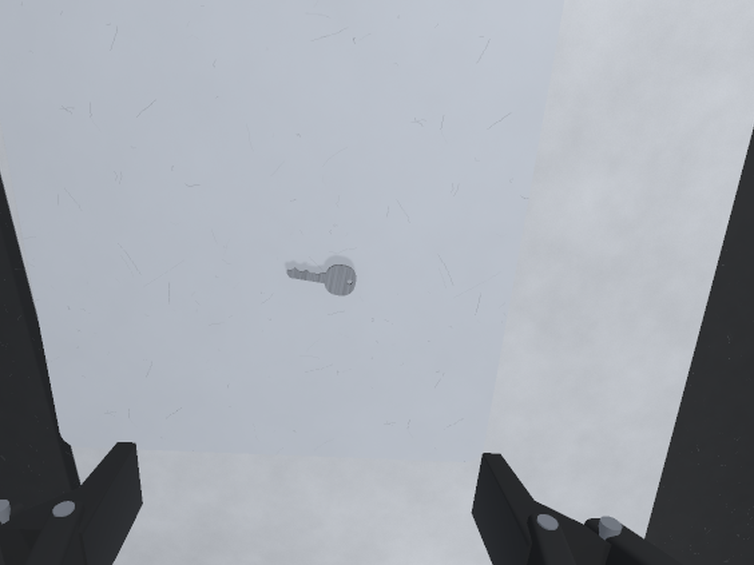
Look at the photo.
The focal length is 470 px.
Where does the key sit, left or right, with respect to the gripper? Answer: right
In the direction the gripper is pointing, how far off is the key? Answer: about 22.3cm
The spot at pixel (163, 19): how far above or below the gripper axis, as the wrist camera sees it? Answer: 16.8cm up
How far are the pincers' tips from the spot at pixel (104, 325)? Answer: about 28.7cm
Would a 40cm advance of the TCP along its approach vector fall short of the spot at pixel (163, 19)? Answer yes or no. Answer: no
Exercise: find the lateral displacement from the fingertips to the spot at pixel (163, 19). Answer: 9.6cm to the left
